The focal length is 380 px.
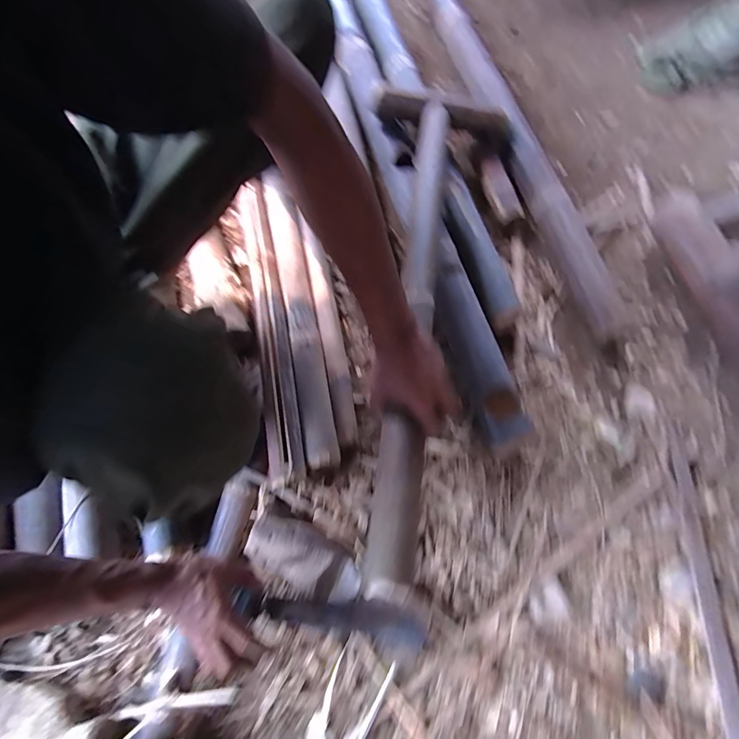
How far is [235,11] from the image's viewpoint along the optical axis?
0.802ft

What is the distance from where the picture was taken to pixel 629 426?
623 millimetres

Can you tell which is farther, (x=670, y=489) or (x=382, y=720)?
(x=670, y=489)

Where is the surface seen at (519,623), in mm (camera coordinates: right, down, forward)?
(207, 351, 524)

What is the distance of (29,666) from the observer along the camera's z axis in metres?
0.52

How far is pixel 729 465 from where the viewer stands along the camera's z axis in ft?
1.98

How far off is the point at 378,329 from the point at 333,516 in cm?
33.0

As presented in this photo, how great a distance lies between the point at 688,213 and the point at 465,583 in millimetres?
736

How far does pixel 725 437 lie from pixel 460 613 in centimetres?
50.3

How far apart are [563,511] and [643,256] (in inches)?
20.72

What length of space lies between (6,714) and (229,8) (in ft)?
2.57

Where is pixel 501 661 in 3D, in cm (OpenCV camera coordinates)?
(17.8, 39.4, 51.2)

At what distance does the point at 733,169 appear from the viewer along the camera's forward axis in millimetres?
770

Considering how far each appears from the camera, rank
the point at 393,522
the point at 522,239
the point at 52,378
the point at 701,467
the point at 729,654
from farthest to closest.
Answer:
the point at 522,239 → the point at 701,467 → the point at 729,654 → the point at 393,522 → the point at 52,378

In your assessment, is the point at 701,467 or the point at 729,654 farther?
the point at 701,467

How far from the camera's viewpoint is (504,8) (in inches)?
38.10

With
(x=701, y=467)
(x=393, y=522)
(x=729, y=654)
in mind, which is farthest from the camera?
(x=701, y=467)

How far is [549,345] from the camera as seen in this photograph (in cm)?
68.2

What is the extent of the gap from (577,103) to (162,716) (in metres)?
1.34

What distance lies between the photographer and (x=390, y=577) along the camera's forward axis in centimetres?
37.2

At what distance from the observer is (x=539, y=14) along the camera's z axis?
0.95m

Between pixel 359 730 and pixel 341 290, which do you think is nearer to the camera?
pixel 359 730

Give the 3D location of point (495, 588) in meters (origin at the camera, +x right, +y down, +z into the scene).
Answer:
(0.181, 0.315, 0.547)
